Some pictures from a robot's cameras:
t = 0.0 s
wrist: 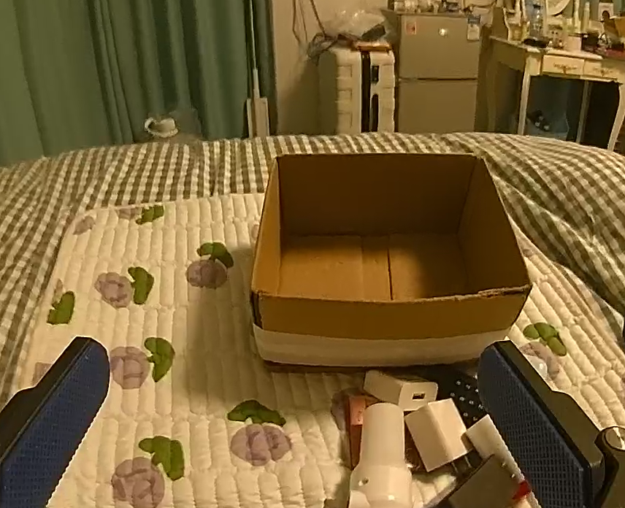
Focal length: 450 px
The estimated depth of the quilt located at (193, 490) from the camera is 0.9 ft.
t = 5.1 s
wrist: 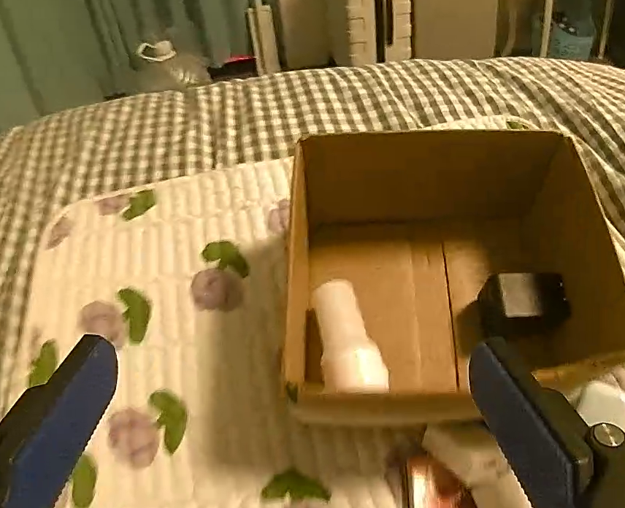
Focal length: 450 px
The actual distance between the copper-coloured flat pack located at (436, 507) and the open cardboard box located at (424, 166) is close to 0.8 ft.
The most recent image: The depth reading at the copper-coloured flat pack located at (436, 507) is 0.9 ft.
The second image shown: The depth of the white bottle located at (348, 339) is 1.0 ft.
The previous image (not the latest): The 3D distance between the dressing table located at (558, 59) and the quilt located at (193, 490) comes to 7.2 ft.
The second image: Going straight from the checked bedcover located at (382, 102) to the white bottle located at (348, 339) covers 1.0 ft.
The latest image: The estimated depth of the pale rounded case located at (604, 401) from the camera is 0.9 ft.
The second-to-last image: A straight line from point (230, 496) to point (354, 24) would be 6.0 ft long.
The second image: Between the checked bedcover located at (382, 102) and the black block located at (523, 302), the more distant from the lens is the checked bedcover.
